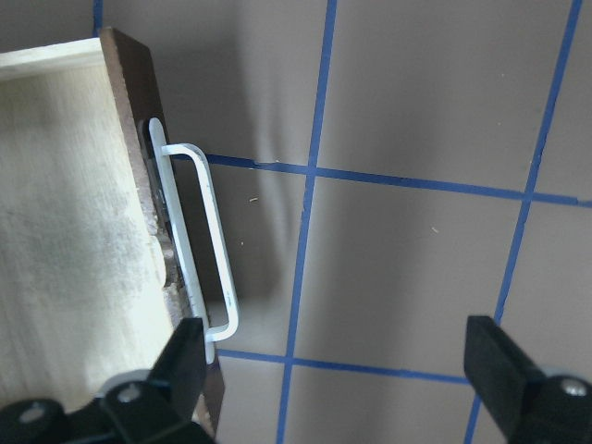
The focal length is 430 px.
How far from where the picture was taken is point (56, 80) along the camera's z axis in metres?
0.341

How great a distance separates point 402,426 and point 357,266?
0.225 m

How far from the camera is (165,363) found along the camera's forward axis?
114 millimetres

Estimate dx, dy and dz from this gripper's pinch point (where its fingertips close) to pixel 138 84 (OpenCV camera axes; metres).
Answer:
(-0.128, -0.134, 0.146)

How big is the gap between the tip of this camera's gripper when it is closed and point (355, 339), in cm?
38.2

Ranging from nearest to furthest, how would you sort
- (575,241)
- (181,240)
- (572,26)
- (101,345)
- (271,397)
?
(181,240) < (101,345) < (572,26) < (575,241) < (271,397)

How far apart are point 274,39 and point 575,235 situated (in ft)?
1.286

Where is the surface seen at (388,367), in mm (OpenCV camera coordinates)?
(105, 181, 530)

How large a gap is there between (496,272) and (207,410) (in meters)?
0.345

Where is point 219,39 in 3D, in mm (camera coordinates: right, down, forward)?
(-86, -186, 444)

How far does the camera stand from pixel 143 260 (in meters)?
0.377

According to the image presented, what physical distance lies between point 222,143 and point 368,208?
0.176 metres

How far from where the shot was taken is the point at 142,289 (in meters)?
0.383

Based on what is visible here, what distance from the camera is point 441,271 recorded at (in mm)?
497

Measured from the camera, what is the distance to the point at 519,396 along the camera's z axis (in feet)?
0.354

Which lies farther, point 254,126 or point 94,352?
point 254,126

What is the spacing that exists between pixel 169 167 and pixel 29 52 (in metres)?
0.121

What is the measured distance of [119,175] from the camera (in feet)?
1.178

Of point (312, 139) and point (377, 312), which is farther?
point (377, 312)

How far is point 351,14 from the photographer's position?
43.4cm

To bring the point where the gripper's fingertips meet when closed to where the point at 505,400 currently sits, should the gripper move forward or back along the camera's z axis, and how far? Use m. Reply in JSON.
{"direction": "back", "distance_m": 0.044}

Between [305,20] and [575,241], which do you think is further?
[575,241]

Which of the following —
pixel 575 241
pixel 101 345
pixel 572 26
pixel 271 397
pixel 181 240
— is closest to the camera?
pixel 181 240

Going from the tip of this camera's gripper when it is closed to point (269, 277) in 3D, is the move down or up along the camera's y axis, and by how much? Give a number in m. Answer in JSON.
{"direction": "down", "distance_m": 0.028}

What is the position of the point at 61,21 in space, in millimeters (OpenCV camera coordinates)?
(-250, -205, 444)

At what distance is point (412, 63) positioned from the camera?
44.3 centimetres

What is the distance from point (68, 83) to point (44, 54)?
1.75 inches
